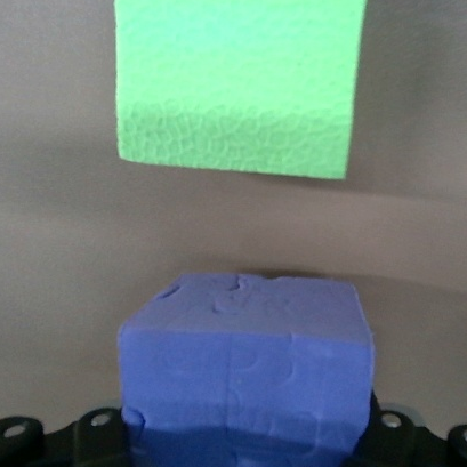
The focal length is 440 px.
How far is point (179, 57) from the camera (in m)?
0.105
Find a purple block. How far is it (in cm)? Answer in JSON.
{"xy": [244, 375], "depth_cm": 10.2}
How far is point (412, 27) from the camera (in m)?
0.148
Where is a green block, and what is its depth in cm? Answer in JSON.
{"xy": [240, 61], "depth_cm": 10.4}
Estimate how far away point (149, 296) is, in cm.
19.3
